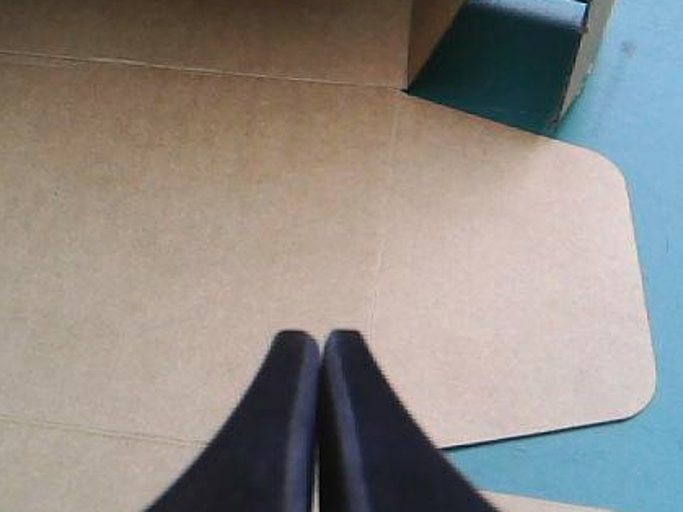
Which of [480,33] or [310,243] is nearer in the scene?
[310,243]

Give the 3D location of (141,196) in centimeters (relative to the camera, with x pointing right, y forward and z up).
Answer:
(-8.3, 32.8, 2.4)

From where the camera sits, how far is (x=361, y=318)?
11.78 inches

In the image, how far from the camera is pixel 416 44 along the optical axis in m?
0.374

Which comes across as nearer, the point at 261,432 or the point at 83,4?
the point at 261,432

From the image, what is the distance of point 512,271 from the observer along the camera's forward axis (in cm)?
31.5

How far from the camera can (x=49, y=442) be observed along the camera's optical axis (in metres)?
0.266

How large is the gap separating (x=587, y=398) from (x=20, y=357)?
0.641ft

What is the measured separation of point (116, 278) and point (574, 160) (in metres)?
0.198

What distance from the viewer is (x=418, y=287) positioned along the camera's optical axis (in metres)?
0.309

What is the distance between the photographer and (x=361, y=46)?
15.31 inches

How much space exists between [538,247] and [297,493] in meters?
0.258

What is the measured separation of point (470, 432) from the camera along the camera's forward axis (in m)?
0.276

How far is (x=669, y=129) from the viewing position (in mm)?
365

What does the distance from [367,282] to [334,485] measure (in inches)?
8.57

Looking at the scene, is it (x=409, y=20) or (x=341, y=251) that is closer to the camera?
(x=341, y=251)

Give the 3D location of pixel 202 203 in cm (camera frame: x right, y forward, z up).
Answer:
(-5.7, 32.8, 2.2)

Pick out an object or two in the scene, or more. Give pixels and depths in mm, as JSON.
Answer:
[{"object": "flat lid", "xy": [114, 198], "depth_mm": 327}]
